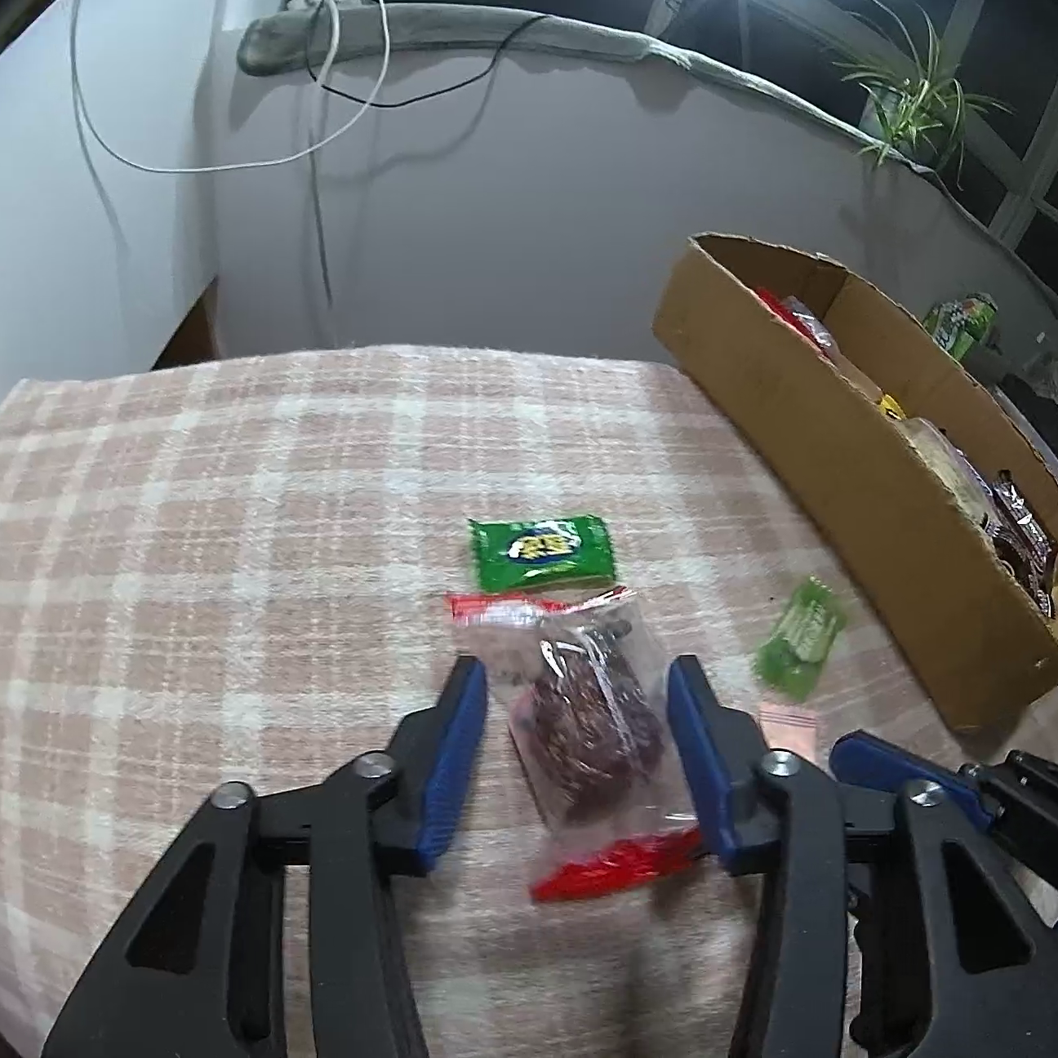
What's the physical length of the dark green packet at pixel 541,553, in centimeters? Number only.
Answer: 4.4
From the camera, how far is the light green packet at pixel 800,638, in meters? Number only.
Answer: 0.157
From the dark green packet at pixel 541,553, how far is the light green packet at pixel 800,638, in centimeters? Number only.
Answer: 9.2
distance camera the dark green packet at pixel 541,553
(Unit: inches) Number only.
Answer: 5.9
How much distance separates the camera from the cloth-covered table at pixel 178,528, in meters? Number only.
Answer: 0.126
